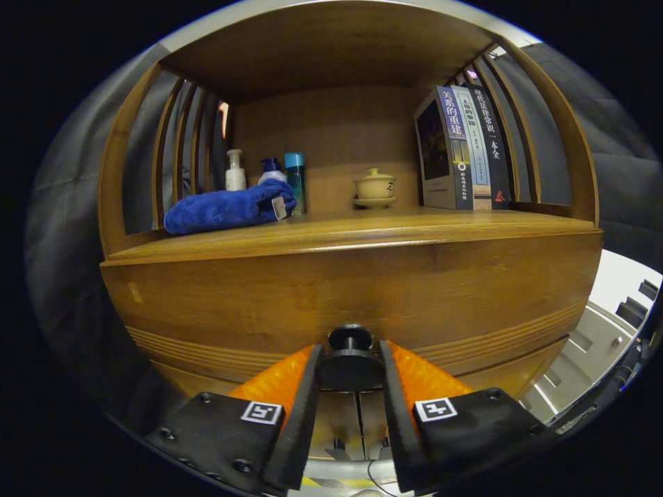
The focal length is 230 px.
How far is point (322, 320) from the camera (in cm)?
14.7
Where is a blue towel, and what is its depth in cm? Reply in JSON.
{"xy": [210, 211], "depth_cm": 24.9}
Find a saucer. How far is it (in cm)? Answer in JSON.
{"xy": [367, 202], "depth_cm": 41.4}
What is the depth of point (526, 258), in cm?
13.8
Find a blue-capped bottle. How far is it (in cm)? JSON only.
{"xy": [293, 159], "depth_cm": 41.6}
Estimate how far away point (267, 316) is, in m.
0.147
